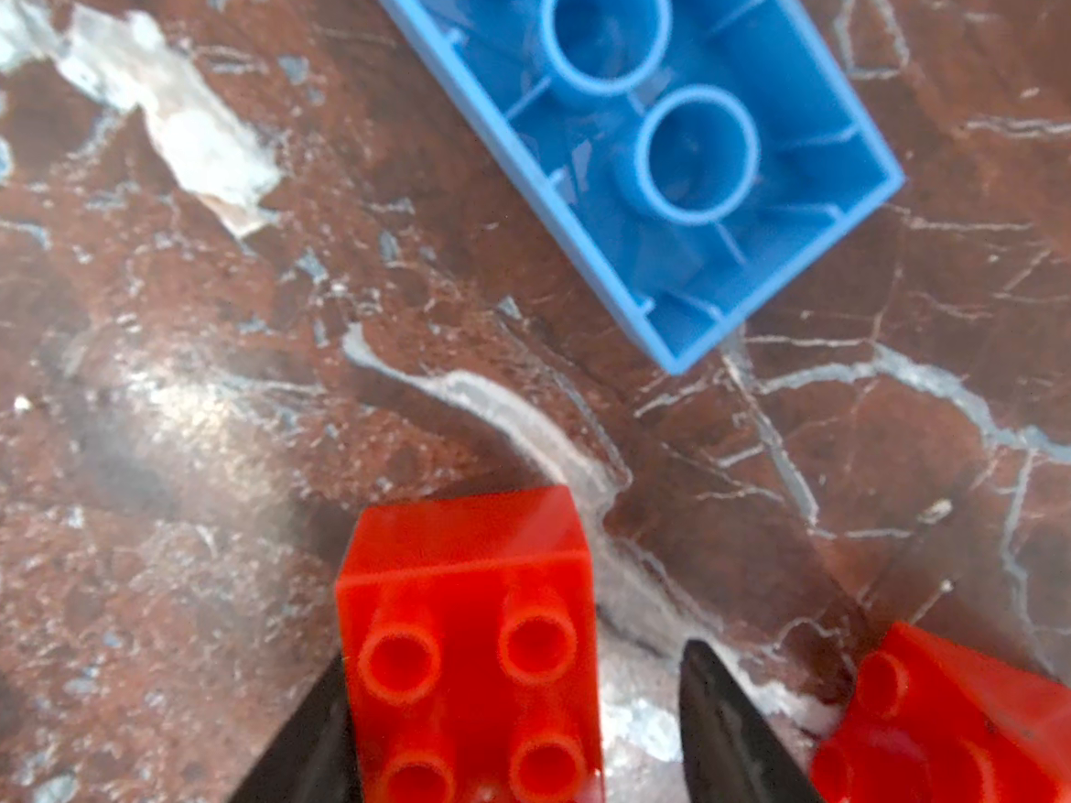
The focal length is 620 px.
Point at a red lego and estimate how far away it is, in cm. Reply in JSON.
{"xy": [464, 591], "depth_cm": 7.5}
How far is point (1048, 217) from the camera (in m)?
0.092
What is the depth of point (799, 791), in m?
0.066
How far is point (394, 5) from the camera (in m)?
0.063
